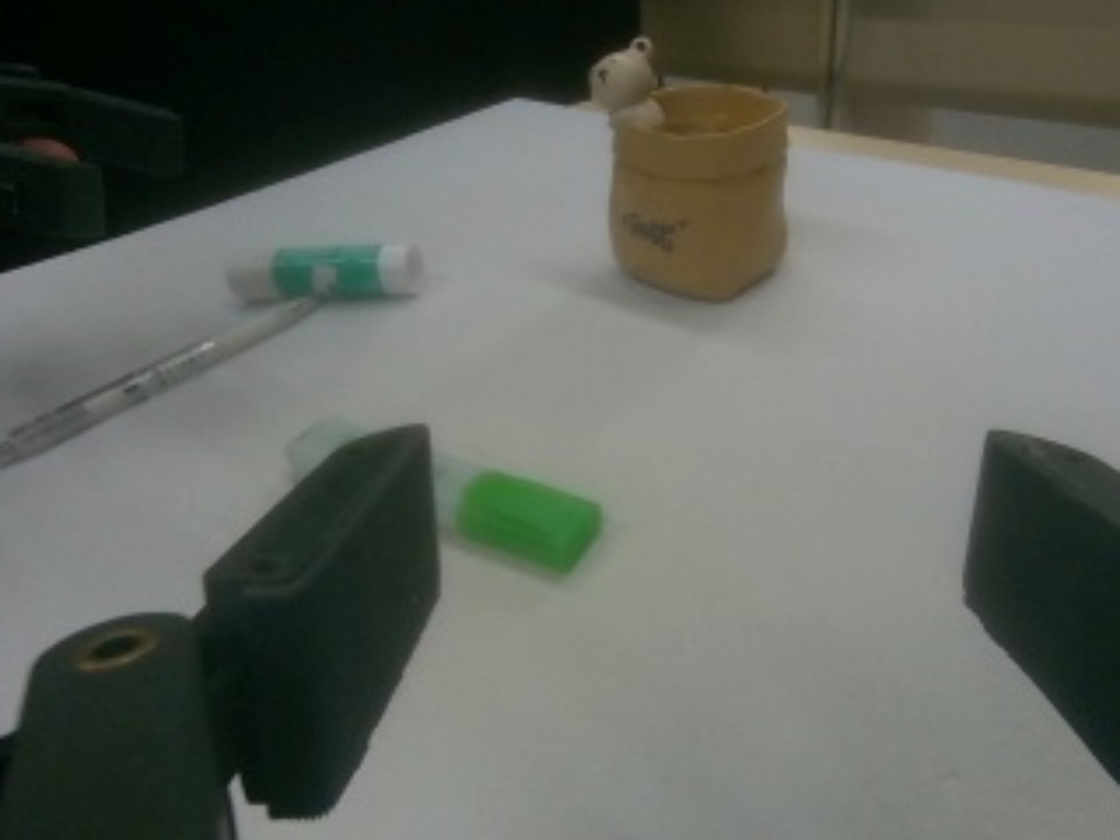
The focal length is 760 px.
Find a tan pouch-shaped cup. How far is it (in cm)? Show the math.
Location: (698, 222)
Edges: (698, 85), (698, 295)
Span in pixels = 295 - 85 = 210 px
Physical span ≈ 9.6 cm
Depth = focal length · physical span / span in pixels = 760 · 9.6 / 210 = 34.7 cm
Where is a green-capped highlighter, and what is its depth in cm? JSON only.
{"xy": [505, 512], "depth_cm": 23.2}
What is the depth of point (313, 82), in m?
0.87
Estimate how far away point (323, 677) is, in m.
0.07
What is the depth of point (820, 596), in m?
0.21
